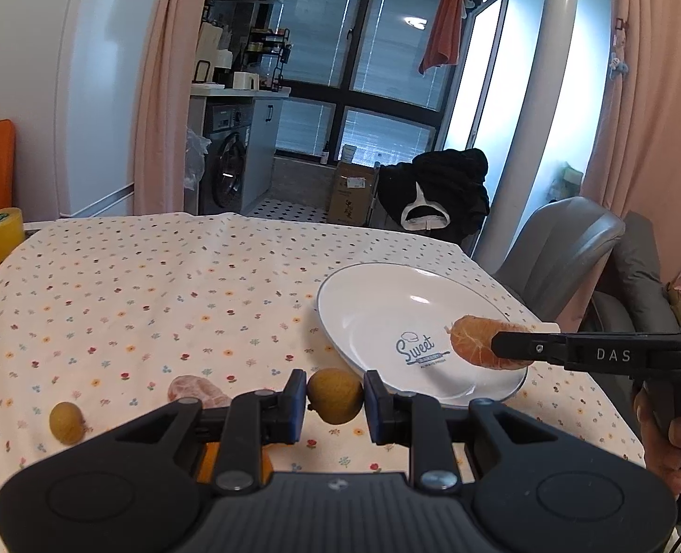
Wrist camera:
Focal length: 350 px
Let me know the depth of pixel (366, 200).
(A) 8.1 ft
(B) 13.3 ft
A
Let me know the depth of pixel (142, 325).
(A) 0.5 ft
(B) 0.9 ft
B
Let me know the depth of pixel (250, 302).
(A) 1.1 ft
(B) 0.5 ft
A
Let me know the depth of pixel (356, 212).
(A) 3.8 ft
(B) 8.3 ft
B
Let me know the depth of pixel (231, 48).
(A) 12.7 ft
(B) 7.3 ft
B
